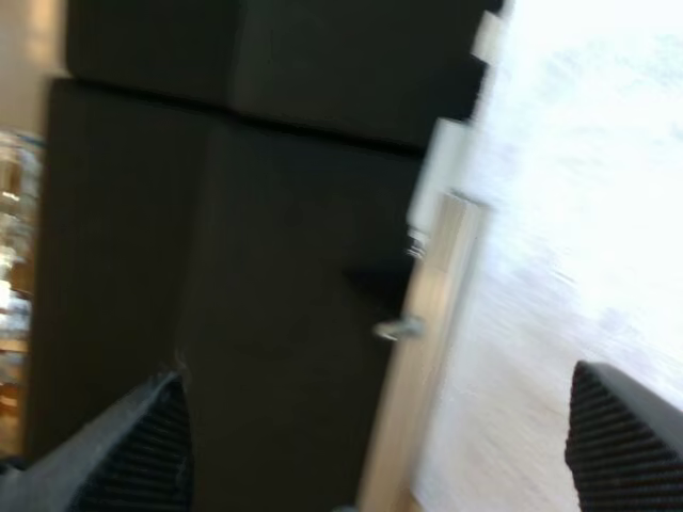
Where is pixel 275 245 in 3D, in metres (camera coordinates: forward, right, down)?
(0.906, -0.102, -0.028)

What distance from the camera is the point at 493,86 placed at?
56.5 centimetres

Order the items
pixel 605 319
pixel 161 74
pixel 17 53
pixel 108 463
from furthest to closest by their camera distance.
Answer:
pixel 17 53
pixel 161 74
pixel 605 319
pixel 108 463

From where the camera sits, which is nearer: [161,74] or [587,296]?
[587,296]

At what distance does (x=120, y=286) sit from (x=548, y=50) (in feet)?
2.234

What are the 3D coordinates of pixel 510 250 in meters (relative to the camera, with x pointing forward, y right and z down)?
(0.478, 0.118, -0.012)

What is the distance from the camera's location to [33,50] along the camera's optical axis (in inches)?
83.43

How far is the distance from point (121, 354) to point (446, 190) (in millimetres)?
608

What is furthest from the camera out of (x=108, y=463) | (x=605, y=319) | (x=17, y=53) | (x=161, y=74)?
(x=17, y=53)

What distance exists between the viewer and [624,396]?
0.304 feet

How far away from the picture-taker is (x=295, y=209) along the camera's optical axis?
90.7 centimetres

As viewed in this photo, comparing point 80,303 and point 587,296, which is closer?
point 587,296

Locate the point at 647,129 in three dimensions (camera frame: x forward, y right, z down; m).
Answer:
(0.368, 0.167, -0.077)

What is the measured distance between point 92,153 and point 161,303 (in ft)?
0.748

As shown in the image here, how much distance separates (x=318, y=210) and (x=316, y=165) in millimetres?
62

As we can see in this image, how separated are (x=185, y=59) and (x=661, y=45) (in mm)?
639

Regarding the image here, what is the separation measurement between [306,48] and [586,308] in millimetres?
592

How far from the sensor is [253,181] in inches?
34.93

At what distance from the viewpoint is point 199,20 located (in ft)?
2.753

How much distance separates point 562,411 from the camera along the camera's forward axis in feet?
1.255

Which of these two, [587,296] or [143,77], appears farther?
[143,77]

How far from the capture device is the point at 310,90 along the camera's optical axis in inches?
34.07

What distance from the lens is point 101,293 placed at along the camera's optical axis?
0.943m
